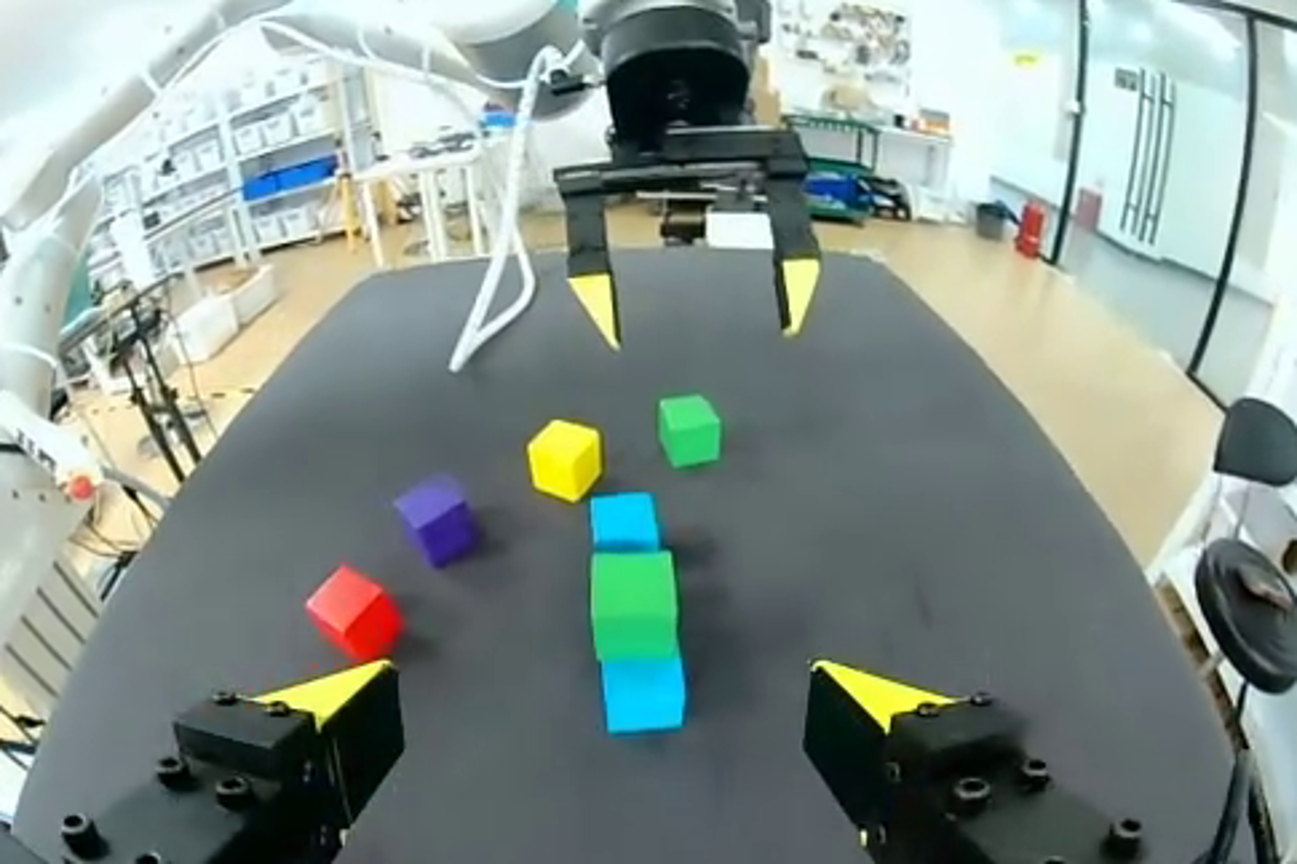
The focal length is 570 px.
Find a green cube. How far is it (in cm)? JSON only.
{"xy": [635, 587], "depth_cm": 19.8}
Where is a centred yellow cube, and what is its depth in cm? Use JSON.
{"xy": [568, 450], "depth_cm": 31.2}
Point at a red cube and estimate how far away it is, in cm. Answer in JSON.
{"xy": [348, 611], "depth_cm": 22.6}
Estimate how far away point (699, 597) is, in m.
0.27
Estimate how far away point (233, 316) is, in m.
2.49
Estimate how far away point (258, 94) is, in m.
2.99
